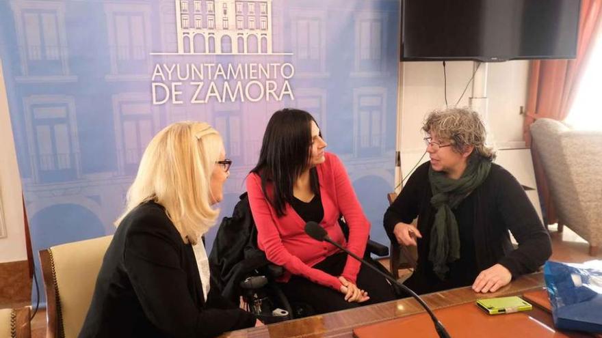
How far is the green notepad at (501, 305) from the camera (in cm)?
119.7
